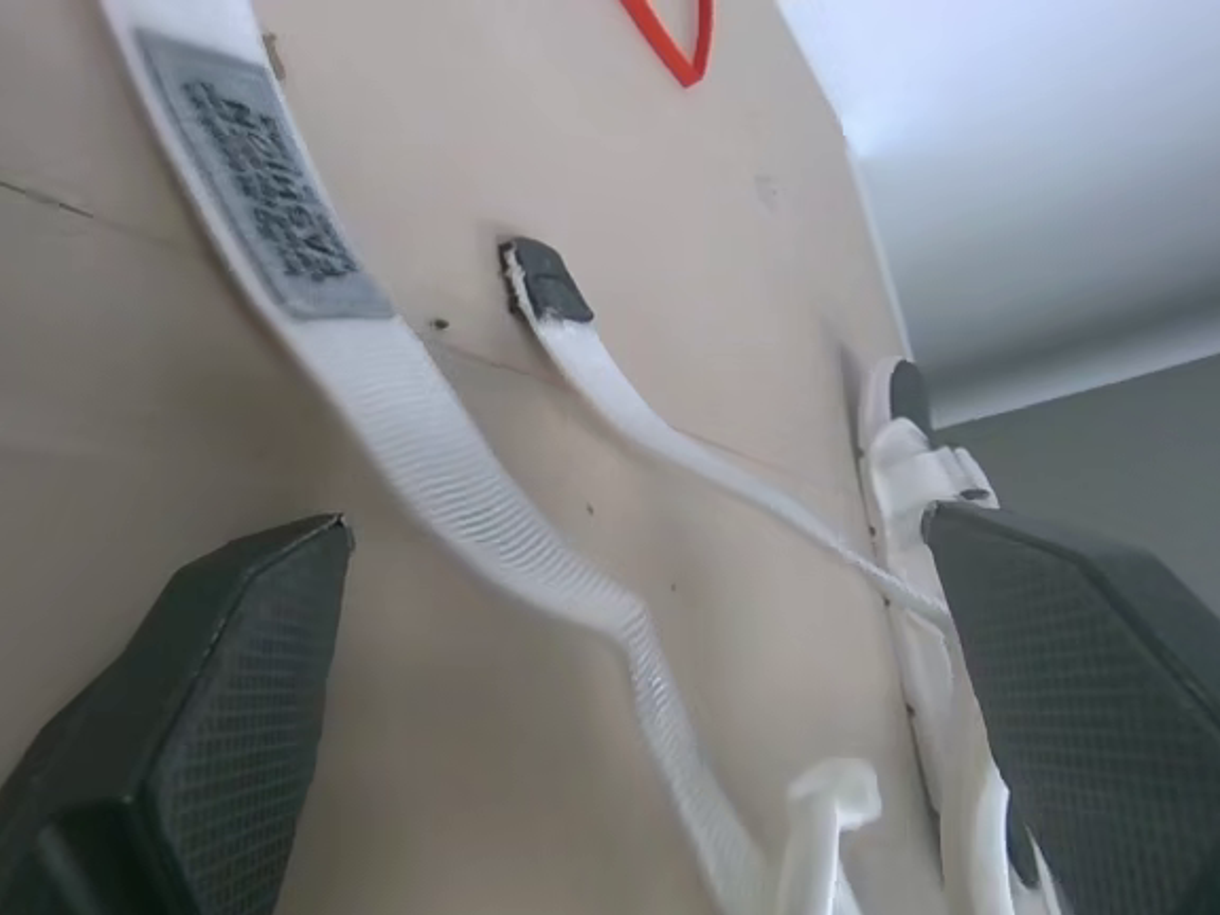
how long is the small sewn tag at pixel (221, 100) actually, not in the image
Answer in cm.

Around 3.6 centimeters long.

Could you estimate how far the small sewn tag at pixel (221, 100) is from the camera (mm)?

Around 103 millimeters.

